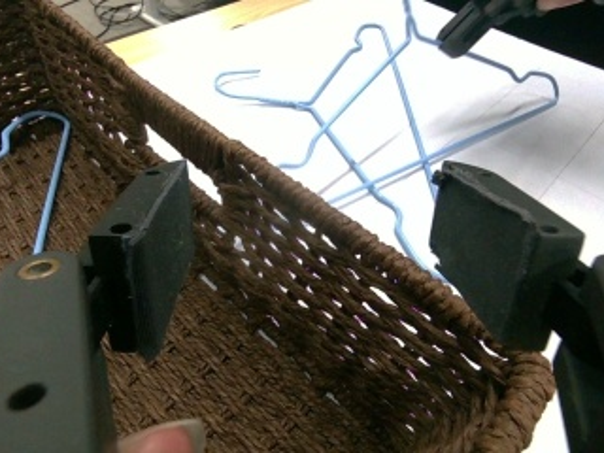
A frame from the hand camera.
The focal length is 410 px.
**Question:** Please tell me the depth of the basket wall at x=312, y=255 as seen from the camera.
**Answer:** 17.8 cm

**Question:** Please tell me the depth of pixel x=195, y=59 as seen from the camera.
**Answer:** 44.5 cm

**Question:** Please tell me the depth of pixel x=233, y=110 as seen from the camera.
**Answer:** 39.3 cm

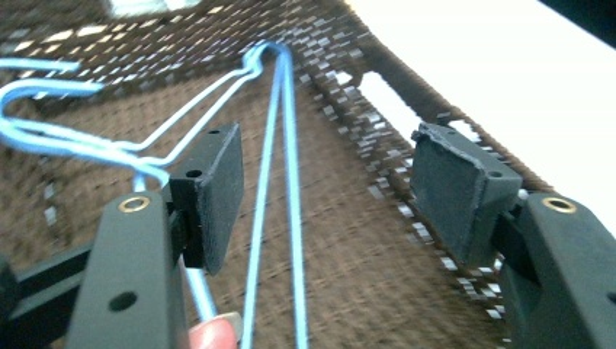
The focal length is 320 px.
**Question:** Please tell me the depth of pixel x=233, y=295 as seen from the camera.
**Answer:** 22.2 cm

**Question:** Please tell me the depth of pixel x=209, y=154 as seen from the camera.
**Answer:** 9.0 cm

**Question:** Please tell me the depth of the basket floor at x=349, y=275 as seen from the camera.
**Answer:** 24.1 cm

